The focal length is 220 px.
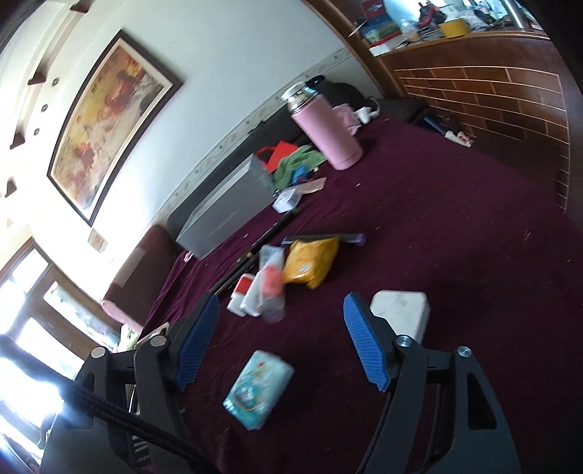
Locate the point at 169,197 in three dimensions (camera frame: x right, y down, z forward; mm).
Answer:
(-986, -374, 1814)

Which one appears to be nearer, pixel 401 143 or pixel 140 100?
pixel 401 143

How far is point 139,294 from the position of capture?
1360 mm

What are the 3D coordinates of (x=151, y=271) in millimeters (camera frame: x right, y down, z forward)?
(-1014, 247, 1549)

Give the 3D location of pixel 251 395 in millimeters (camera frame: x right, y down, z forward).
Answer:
(-27, 149, 177)

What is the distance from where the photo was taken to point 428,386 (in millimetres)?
103

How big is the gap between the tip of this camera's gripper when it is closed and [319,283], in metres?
0.119

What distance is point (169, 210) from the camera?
1.884 metres

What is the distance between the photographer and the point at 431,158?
0.789ft

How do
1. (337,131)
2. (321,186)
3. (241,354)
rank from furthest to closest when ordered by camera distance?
1. (321,186)
2. (337,131)
3. (241,354)

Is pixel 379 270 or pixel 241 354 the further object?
pixel 241 354

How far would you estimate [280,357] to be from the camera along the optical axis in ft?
0.706

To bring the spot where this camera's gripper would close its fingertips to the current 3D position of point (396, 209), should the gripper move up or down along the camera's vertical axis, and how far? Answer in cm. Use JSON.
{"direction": "up", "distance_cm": 7.2}

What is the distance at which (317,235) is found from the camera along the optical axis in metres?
0.293

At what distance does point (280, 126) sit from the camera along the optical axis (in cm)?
137.7

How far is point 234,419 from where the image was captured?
0.606 ft

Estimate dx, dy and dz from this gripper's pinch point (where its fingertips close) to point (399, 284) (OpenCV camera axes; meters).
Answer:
(0.106, 0.003, 0.049)

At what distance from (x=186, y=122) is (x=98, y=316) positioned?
9.756 feet

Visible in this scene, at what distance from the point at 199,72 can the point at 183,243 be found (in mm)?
1482

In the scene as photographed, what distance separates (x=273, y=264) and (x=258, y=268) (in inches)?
3.33

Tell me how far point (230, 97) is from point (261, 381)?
1.744 metres

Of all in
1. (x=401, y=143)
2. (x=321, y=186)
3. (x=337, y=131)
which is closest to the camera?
(x=401, y=143)

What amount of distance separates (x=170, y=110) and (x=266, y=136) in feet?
2.720

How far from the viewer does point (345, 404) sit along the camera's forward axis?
13.6cm

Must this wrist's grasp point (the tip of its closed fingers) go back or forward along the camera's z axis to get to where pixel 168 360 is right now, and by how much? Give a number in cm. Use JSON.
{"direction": "back", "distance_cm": 6.4}

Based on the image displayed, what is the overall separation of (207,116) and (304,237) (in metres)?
1.601
